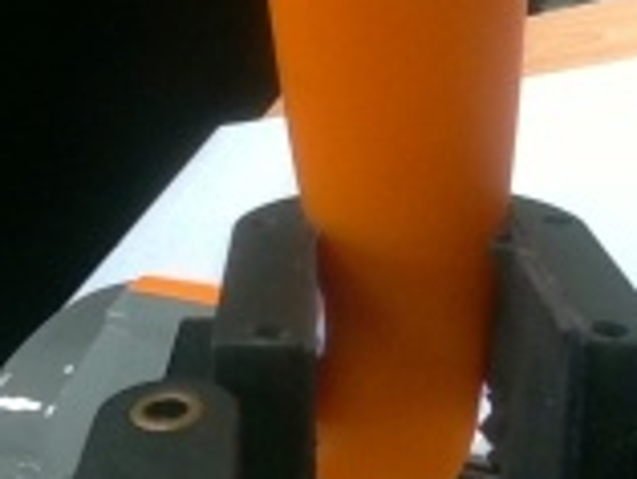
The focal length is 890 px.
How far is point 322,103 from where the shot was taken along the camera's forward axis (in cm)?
8.7

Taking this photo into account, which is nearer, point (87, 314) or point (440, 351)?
point (440, 351)

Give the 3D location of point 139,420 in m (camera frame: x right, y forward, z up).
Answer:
(-0.014, 0.070, -0.014)

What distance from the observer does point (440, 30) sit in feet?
0.267

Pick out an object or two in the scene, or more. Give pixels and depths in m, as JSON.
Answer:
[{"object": "orange handle", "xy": [399, 42], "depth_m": 0.082}]

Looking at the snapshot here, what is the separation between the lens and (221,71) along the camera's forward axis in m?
1.023

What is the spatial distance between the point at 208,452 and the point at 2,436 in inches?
18.07

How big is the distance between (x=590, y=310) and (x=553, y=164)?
32.3 centimetres

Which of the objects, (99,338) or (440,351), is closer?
(440,351)

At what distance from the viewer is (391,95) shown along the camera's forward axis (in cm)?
8.4

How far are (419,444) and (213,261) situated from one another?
0.420 meters

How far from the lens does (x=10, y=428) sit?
19.29 inches

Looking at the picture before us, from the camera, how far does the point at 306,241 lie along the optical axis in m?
0.094

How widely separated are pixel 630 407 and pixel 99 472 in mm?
44

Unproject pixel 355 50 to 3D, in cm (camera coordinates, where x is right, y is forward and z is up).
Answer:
(0.3, 8.3, 1.8)

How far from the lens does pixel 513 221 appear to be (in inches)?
3.89

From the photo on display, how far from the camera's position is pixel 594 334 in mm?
75

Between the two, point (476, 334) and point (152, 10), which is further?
point (152, 10)
